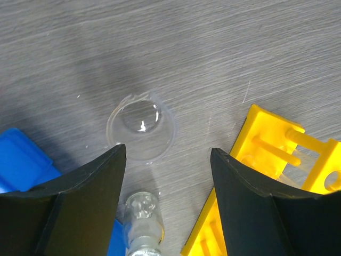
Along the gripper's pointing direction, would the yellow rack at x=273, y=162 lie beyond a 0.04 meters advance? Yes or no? yes
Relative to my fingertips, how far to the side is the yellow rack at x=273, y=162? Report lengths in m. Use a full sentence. Laterally, the yellow rack at x=273, y=162 lies away from the gripper tips by 0.133 meters to the right.
